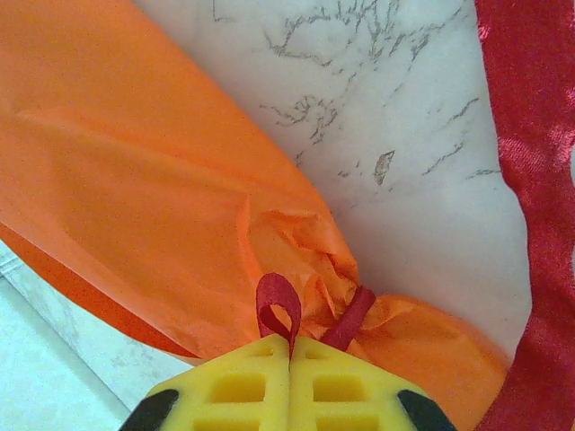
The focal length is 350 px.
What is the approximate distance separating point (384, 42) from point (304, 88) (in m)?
0.033

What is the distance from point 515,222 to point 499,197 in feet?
0.033

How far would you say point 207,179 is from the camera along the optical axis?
0.108m

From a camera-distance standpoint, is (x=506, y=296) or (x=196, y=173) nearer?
(x=196, y=173)

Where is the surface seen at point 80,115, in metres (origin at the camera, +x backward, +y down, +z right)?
(-0.108, -0.032, -0.064)

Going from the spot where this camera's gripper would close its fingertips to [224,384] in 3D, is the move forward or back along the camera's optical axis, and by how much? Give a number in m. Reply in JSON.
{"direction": "back", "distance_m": 0.022}

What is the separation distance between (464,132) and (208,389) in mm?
101

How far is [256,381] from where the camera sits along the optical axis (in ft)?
0.234

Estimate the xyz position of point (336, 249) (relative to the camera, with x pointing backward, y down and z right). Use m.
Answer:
(-0.120, 0.010, 0.017)

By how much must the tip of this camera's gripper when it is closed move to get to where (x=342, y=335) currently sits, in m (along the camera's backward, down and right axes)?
(-0.022, 0.002, 0.017)

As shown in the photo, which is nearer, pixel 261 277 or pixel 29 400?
pixel 261 277

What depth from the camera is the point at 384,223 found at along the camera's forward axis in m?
0.141

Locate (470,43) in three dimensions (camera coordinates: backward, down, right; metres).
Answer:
(-0.097, -0.049, 0.051)

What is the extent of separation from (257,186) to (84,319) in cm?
47.8

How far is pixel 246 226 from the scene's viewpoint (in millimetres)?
109

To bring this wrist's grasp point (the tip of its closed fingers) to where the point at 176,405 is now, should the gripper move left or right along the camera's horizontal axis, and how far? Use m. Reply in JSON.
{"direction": "left", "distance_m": 0.020}

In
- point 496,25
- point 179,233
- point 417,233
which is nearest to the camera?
point 496,25

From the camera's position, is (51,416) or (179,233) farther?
(51,416)

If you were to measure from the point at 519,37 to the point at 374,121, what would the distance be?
4.6 centimetres

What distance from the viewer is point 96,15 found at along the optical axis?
115mm

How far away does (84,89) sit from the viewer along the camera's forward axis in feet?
0.361

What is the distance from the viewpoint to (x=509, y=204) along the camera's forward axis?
0.112 m

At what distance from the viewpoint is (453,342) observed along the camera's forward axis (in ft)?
0.376

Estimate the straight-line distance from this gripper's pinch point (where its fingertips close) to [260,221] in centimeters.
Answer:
4.0

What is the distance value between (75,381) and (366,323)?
753 mm

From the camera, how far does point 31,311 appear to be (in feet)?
2.288

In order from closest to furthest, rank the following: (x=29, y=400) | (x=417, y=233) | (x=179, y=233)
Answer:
(x=179, y=233) < (x=417, y=233) < (x=29, y=400)
